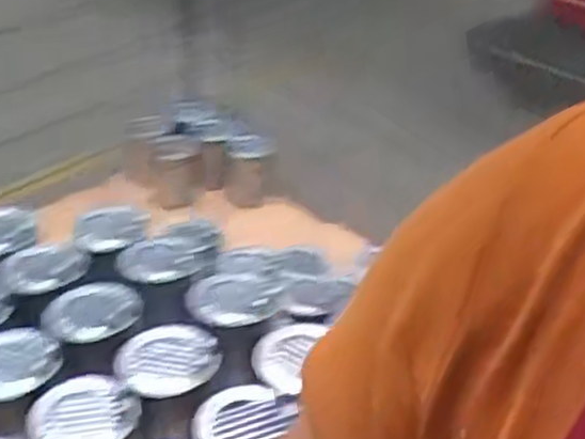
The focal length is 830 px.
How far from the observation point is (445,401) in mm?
254

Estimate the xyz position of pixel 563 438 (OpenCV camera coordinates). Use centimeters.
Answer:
(7.1, 5.8, 22.4)

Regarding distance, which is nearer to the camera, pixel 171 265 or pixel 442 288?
pixel 442 288

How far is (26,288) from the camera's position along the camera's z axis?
0.812 metres

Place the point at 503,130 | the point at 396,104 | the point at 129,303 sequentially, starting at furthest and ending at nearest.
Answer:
the point at 396,104
the point at 503,130
the point at 129,303

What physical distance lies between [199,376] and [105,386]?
8.3cm

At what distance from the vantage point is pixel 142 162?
1500mm

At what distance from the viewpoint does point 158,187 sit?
1.552 metres

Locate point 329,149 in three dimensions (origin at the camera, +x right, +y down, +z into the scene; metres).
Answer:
(0.072, -0.142, 1.702)

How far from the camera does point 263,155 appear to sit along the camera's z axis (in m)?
1.559

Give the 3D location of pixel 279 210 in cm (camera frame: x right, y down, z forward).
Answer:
(-2.6, -1.5, 152.6)

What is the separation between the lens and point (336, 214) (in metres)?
1.557

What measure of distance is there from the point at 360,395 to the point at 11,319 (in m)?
0.590

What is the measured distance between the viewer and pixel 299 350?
0.750m

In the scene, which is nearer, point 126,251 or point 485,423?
point 485,423

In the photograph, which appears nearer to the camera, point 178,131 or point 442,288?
point 442,288

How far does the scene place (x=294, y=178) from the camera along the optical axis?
5.101 feet

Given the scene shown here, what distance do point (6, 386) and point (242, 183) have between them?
0.854m

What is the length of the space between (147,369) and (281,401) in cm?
12.6

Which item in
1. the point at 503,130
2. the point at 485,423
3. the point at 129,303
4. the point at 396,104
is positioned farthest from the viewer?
the point at 396,104

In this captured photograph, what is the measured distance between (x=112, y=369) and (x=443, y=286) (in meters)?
0.530

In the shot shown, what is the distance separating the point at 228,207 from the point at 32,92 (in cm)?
40.9

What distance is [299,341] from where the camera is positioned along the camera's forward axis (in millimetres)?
760
